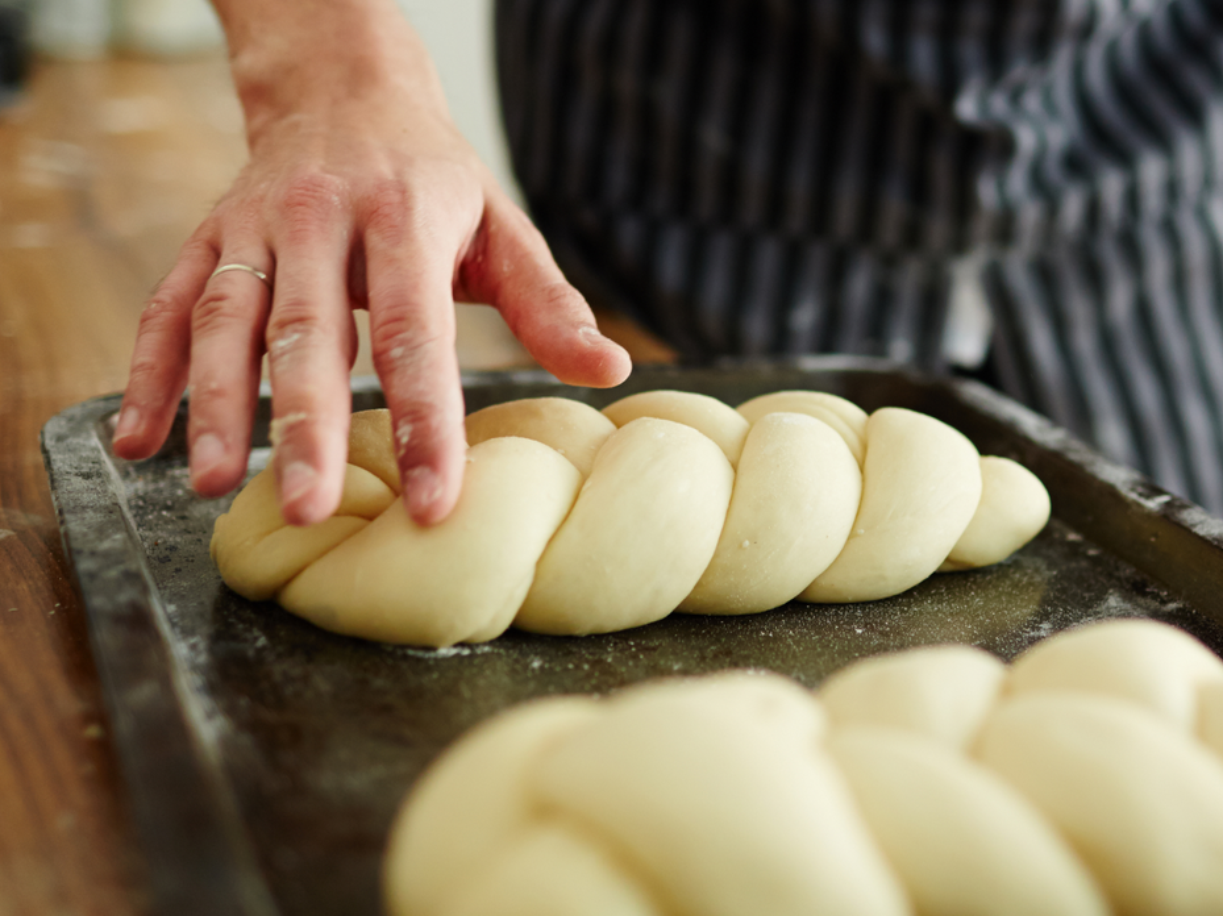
### Tell me how long the braided dough loaf at (637, 516) is, end to end. (in mm) Reply in plain English.
Roughly 290 mm at its longest.

